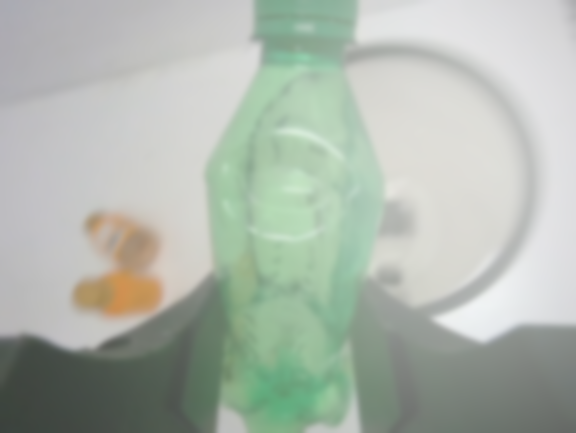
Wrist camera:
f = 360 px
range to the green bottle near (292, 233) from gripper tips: 5 centimeters
